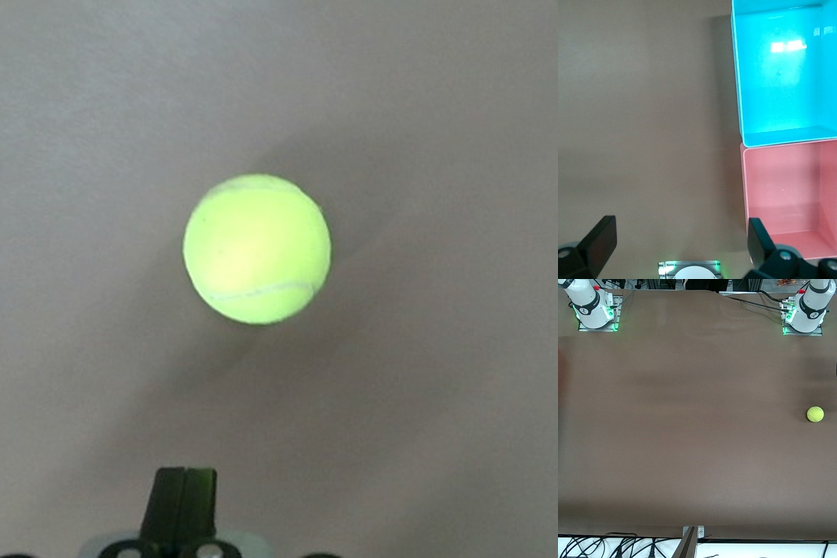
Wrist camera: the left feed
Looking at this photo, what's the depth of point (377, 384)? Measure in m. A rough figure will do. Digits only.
0.35

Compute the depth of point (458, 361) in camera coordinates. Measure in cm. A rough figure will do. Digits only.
36

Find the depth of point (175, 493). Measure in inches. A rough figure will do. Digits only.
6

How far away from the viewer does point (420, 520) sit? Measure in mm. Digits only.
371

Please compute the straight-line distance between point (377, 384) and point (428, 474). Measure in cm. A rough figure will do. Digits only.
6

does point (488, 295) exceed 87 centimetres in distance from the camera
No

